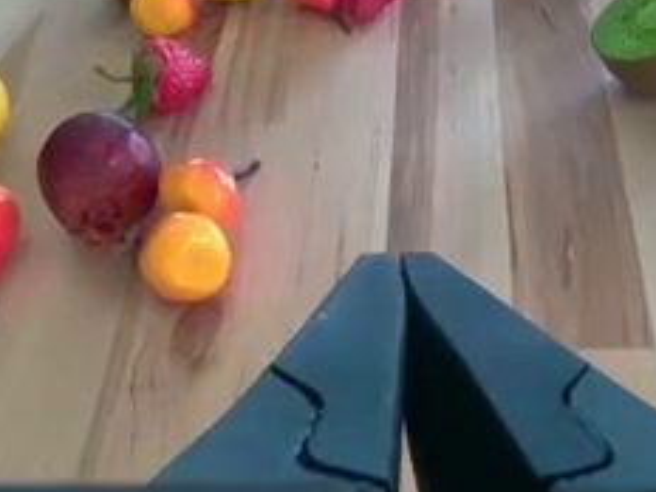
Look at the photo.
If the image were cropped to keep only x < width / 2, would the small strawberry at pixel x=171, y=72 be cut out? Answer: No.
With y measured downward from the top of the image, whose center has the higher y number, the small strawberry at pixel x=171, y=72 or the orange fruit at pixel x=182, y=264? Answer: The orange fruit.
